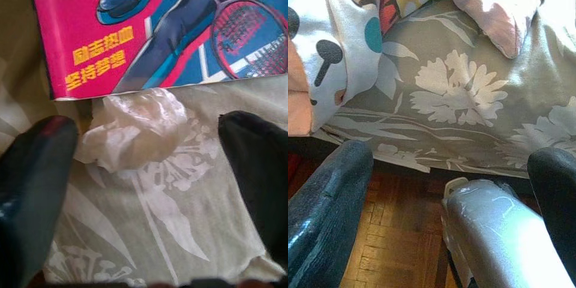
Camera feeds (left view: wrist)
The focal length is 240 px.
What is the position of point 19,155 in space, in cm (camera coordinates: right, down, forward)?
(-3.3, 0.3, 6.6)

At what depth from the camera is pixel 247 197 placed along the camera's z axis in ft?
0.271

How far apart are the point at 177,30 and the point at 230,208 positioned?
96mm

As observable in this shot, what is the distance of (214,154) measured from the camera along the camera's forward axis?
12.3cm

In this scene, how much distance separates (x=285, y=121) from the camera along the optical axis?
12.7cm

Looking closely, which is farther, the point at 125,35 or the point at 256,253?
the point at 256,253

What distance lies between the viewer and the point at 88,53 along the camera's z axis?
0.095 meters

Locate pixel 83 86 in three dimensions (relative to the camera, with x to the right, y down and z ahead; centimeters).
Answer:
(-2.4, -2.3, 9.7)

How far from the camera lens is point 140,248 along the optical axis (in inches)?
5.24

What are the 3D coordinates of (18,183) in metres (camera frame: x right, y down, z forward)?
(-0.030, 0.009, 0.059)

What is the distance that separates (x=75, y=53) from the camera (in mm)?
94

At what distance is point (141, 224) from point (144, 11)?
0.331 feet

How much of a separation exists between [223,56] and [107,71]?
0.173 feet

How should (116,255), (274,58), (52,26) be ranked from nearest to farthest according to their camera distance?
(52,26) < (274,58) < (116,255)

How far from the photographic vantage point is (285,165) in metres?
0.064

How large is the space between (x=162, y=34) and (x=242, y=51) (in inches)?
1.53

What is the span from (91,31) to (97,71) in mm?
15

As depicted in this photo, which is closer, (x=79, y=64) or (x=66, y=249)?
(x=79, y=64)

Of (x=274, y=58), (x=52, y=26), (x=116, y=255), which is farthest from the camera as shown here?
(x=116, y=255)

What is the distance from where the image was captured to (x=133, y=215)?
0.126 meters

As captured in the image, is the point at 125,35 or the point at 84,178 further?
the point at 84,178

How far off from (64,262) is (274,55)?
15.6 cm

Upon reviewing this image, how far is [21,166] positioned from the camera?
2.45 inches
